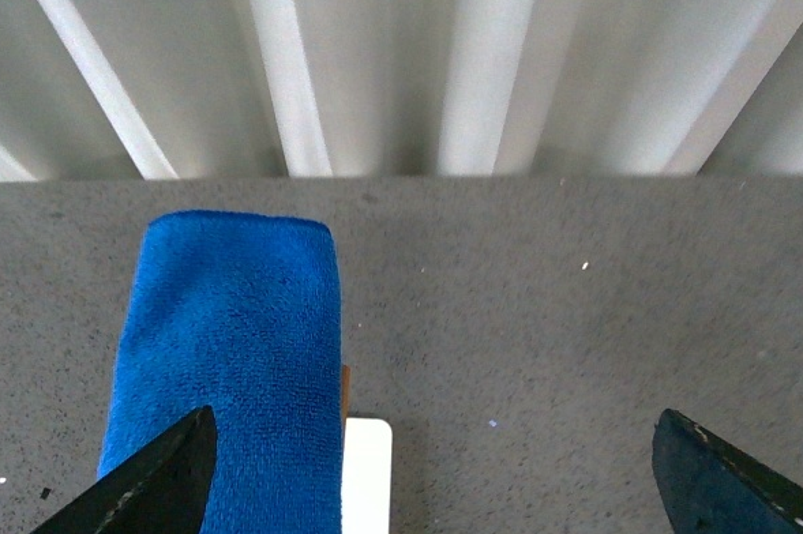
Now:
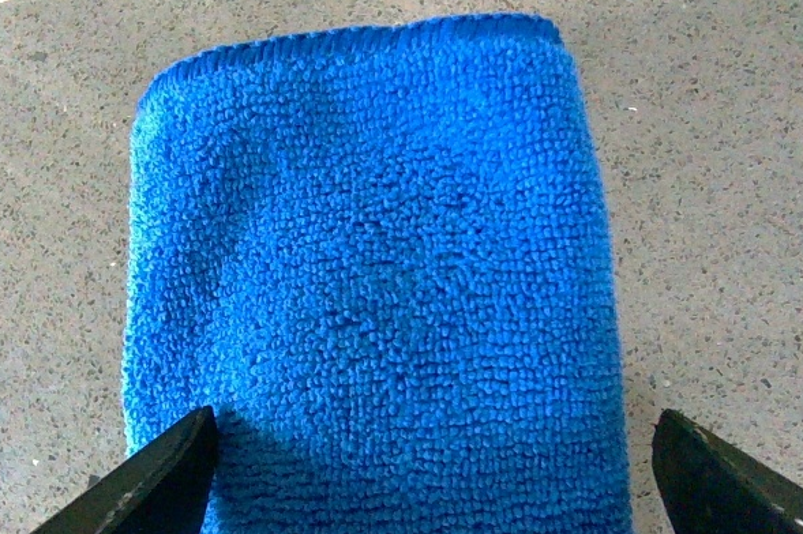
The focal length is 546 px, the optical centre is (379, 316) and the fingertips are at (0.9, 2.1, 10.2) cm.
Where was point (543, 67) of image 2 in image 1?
[319, 238]
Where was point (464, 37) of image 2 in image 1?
[292, 224]
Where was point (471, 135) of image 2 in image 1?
[291, 257]
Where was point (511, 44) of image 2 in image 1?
[309, 229]
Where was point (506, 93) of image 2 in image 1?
[305, 244]
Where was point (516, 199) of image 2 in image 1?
[305, 282]
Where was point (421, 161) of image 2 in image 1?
[271, 264]
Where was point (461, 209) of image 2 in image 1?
[284, 283]
